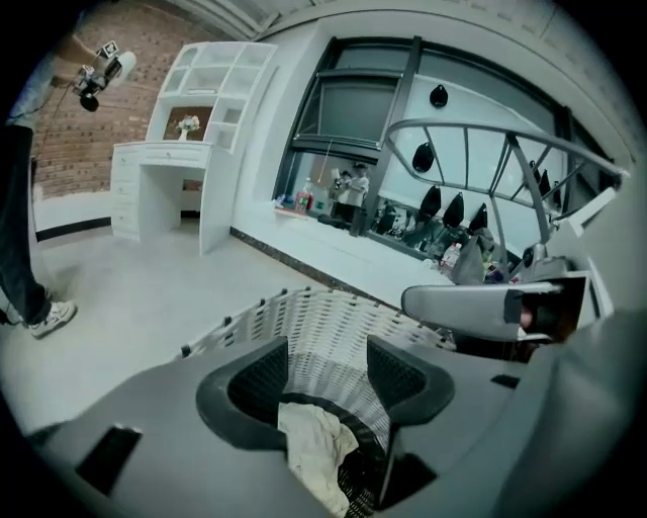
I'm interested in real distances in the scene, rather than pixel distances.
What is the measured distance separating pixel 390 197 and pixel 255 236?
45.87 inches

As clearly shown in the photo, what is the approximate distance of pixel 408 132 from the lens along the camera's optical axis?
919 mm

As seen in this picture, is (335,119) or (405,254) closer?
(405,254)

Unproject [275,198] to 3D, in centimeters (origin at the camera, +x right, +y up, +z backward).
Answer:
(-49.1, 58.6, -142.2)

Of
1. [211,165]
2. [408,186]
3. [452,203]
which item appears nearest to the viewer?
[211,165]

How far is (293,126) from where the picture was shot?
1.176 metres

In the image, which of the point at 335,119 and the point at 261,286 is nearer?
the point at 261,286

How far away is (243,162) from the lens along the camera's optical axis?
1.176 meters

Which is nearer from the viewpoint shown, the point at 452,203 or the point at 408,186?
the point at 452,203

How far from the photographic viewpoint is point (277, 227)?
1143 millimetres

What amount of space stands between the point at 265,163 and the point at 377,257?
1.202 m

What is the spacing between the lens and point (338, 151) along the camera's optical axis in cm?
111.9

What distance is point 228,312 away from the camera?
623mm

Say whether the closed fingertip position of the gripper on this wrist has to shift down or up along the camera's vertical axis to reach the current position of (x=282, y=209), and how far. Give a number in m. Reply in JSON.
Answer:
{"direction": "up", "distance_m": 0.400}

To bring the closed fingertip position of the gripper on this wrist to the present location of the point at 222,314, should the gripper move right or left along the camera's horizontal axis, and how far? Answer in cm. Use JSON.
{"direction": "left", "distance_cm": 47.0}

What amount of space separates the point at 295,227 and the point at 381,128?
1.184m

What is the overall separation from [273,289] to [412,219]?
43.81 inches

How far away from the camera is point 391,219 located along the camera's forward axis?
1133 millimetres

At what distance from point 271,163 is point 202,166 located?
2.163 ft

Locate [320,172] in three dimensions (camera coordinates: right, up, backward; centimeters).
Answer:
(-4.2, 84.8, -140.4)

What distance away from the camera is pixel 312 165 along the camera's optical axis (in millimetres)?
1422

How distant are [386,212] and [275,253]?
3.091 ft

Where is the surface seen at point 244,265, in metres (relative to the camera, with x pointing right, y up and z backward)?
(-0.565, -0.053, -0.996)

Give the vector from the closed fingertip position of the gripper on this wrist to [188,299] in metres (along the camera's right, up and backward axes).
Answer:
(-0.662, -0.148, -0.468)

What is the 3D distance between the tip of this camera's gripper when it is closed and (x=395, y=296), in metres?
0.904

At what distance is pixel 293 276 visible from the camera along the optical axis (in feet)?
3.463

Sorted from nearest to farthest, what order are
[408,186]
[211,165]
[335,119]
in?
[211,165] → [408,186] → [335,119]
